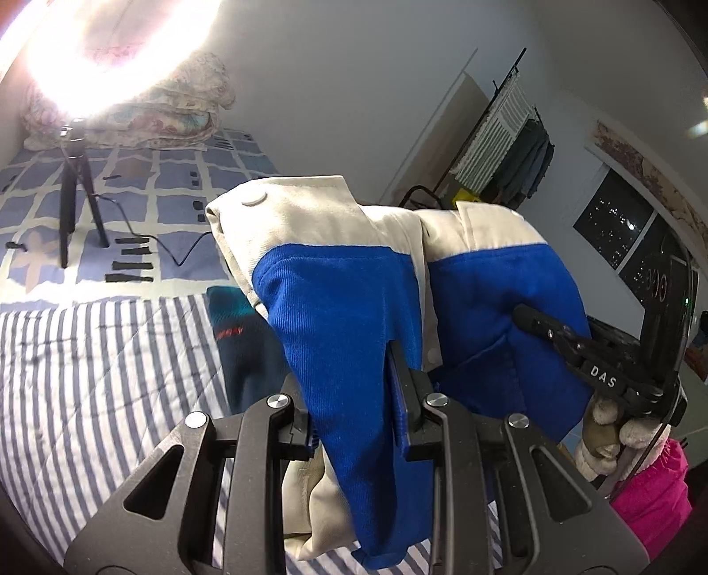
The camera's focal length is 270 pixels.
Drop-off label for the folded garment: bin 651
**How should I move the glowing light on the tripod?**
Hold its stand, mind the cord

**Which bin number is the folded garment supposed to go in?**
The folded garment should go in bin 651.

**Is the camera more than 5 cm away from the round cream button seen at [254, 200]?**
yes

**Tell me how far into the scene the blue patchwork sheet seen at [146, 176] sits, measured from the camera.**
Estimated at 46.4 cm.

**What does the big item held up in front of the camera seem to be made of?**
Thick woven fabric

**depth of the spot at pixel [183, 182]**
Its depth is about 52.7 cm.

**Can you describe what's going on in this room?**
Black grippers are holding up a blue and cream piece of fabric over a surface covered with patterned sheets. A bright light on a small tripod shines near a pile of folded bedding, and clothes hang on a rack by the wall. It looks dark outside the window, and someone in a bright pink sleeve is at the right.

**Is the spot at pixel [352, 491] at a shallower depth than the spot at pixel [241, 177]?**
yes

